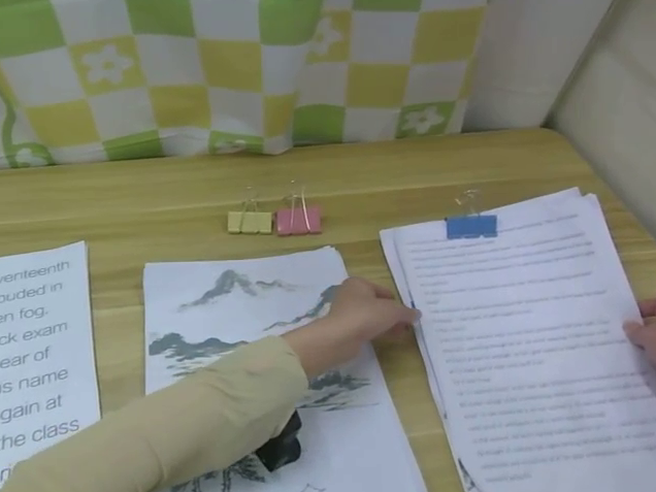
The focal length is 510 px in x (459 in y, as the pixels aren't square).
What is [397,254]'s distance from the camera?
0.556 metres

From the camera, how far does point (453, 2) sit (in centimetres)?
54.5

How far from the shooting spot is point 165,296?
0.507 metres

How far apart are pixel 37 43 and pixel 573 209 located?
582 mm

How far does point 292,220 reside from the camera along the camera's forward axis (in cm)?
58.7

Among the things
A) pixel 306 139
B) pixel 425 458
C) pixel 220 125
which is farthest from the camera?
pixel 306 139

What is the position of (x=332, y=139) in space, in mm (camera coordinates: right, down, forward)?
(6, -167, 712)

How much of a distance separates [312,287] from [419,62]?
0.325m

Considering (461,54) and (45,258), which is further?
(461,54)

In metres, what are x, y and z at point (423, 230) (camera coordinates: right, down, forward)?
(0.103, -0.020, 0.568)

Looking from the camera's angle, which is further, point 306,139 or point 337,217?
point 306,139

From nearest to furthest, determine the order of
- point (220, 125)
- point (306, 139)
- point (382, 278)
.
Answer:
1. point (382, 278)
2. point (220, 125)
3. point (306, 139)

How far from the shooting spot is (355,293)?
44.5 centimetres

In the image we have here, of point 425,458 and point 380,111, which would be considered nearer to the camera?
point 425,458

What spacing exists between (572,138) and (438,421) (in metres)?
0.496

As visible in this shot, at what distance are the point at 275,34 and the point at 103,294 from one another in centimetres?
35.0

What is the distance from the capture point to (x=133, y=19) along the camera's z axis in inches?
19.88

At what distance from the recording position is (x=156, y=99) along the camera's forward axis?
1.933 ft

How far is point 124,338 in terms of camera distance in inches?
18.75

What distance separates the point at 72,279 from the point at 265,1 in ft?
1.224

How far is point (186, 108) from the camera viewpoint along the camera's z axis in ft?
1.973

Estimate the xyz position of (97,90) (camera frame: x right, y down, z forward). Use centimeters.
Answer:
(-27.1, -20.3, 55.6)

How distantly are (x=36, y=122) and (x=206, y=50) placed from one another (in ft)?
0.744
